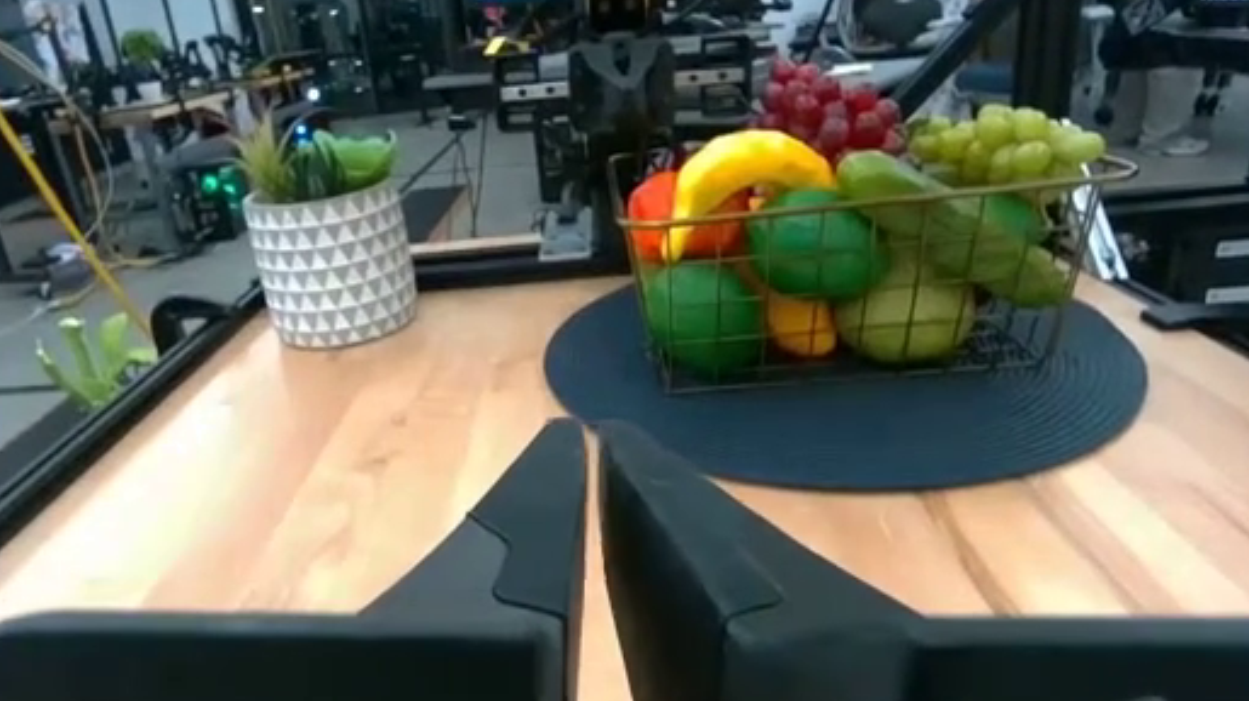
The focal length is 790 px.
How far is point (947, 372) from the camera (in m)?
0.489
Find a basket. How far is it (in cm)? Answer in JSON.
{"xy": [801, 301], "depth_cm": 48.3}
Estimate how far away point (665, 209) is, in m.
0.482
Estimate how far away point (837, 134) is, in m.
0.488
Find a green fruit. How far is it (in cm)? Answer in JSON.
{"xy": [697, 301], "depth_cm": 47.2}
